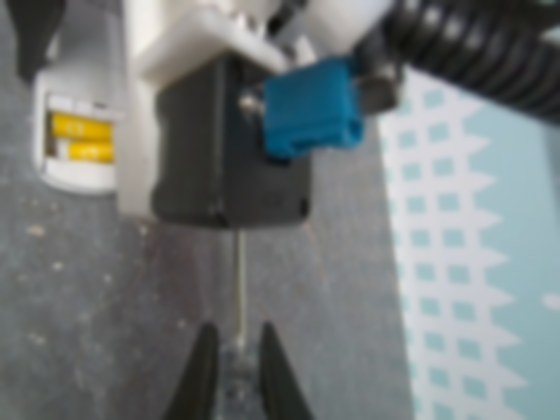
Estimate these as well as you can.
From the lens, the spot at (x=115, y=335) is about 5.6 inches away.
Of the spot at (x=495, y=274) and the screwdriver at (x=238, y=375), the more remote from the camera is the spot at (x=495, y=274).
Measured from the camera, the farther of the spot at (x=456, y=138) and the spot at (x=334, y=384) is the spot at (x=456, y=138).
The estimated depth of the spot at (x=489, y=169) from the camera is 19.8 inches.
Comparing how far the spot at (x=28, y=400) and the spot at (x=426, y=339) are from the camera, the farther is the spot at (x=426, y=339).
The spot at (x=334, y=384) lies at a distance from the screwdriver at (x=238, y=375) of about 12.1 inches.
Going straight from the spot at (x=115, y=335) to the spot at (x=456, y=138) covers 22.9 inches.
